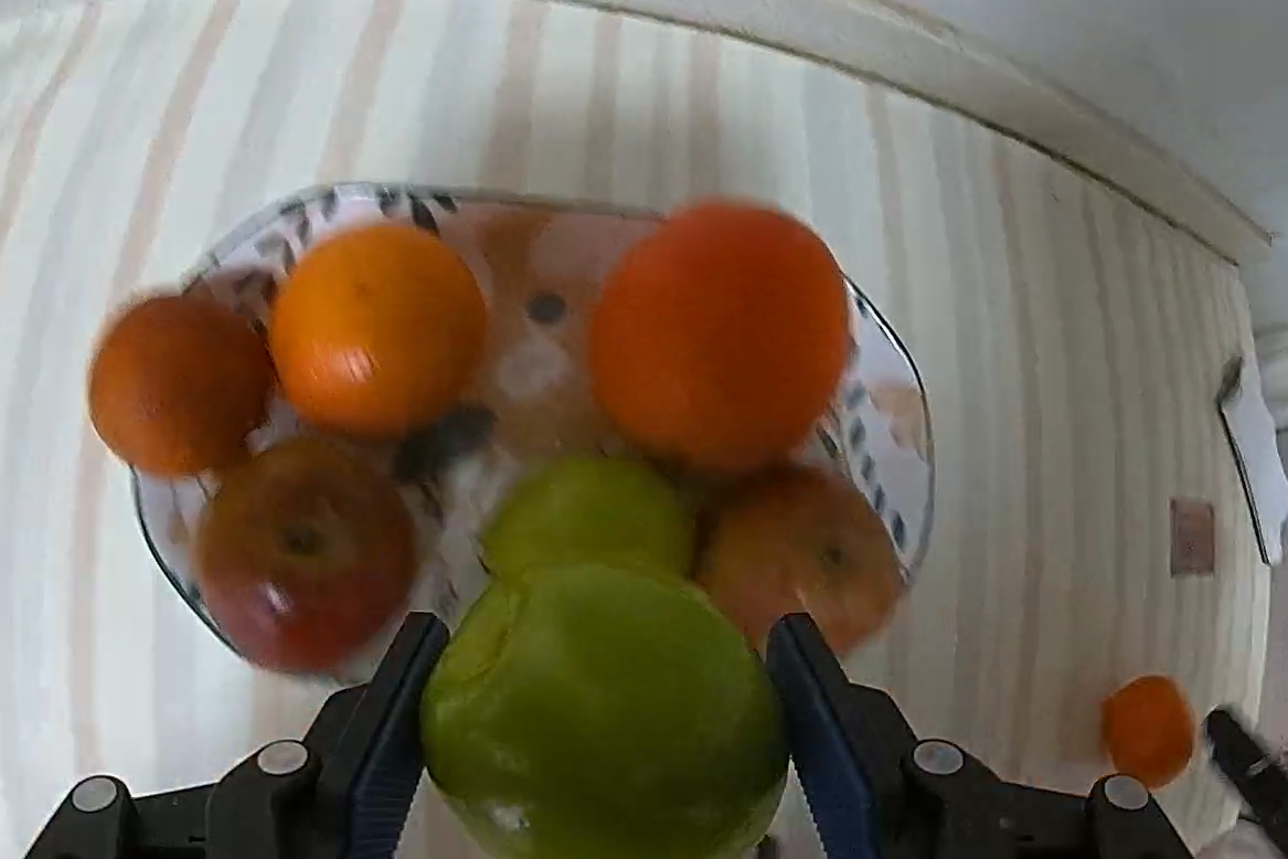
- In a top-bottom mirrored copy of this photo, which side shows the darker orange fruit seen at [176, 383], left or right? Return JSON.
- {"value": "left"}
- Could the gripper sweep through the whole left half of the photo and hit the part of the patterned plate seen at [914, 416]? Return JSON.
- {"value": "no"}
- First claim: the smaller orange seen at [373, 327] is nearer the camera than the green apple seen at [600, 730]. Second claim: the green apple seen at [600, 730] is nearer the camera than the smaller orange seen at [373, 327]. Which is false, the first claim or the second claim? Return JSON.
- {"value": "the first claim"}
- If this photo were mirrored horizontally, would the darker orange fruit seen at [176, 383] appear to the right or left of the reddish-yellow apple seen at [806, 553]? Return JSON.
- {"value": "right"}
- Which way does the red apple seen at [301, 565] slide in the picture if it's pulled away from the reddish-yellow apple seen at [806, 553], left or right? Return JSON.
- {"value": "left"}
- If the image is turned a quarter turn clockwise, does the large orange seen at [716, 332] end up higher or lower than the smaller orange seen at [373, 327]? Return JSON.
- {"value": "lower"}
